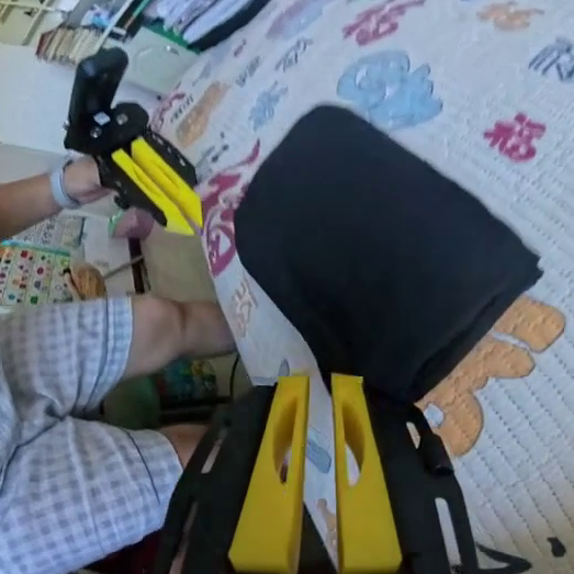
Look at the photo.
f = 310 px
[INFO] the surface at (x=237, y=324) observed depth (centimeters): 34.2
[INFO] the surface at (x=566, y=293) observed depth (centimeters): 13.8
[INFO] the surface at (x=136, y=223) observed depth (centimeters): 184.7
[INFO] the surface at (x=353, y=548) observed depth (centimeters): 4.7
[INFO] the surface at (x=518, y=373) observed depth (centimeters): 14.5
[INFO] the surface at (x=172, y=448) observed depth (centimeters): 32.8
